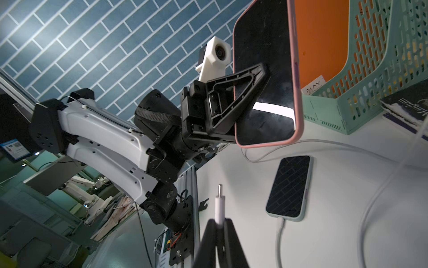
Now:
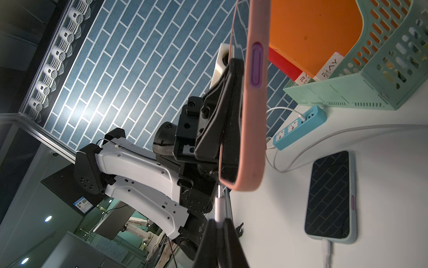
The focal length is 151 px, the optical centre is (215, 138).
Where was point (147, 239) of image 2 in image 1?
[90, 202]
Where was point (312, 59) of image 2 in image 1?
[302, 74]
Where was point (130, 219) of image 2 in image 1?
[74, 178]
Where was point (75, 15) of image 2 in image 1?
out of view
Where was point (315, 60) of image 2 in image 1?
[304, 76]
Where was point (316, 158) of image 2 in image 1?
[284, 156]
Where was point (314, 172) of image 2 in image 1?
[282, 167]
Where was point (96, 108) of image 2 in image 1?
[57, 35]
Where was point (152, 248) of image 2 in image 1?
[95, 212]
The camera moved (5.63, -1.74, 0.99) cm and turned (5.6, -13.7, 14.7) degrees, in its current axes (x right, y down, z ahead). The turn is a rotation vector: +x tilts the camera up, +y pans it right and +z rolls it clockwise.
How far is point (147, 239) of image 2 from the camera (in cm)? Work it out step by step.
In image 1: (90, 202)
Lens distortion: small, but non-square pixels can throw off triangulation
Depth by eye ~ 113.8 cm
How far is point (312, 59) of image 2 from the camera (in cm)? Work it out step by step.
In image 1: (302, 74)
Lens distortion: small, but non-square pixels can throw off triangulation
Depth by eye ~ 34.9 cm
